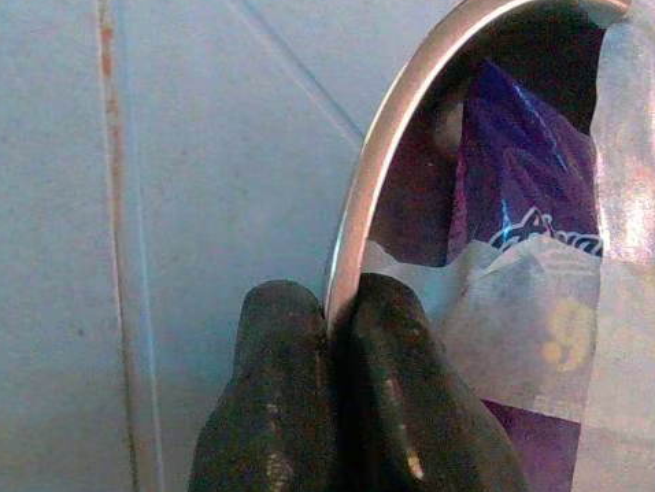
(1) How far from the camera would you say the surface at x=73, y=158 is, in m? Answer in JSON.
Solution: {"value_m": 0.111}
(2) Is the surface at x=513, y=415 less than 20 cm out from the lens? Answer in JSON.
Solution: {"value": true}
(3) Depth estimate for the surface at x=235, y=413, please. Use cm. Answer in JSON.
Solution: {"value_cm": 6.3}
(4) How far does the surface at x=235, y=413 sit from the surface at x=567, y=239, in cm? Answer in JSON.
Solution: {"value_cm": 8.3}
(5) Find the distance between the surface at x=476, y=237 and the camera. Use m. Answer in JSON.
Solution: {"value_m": 0.118}
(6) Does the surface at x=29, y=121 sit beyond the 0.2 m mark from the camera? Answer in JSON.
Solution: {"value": false}
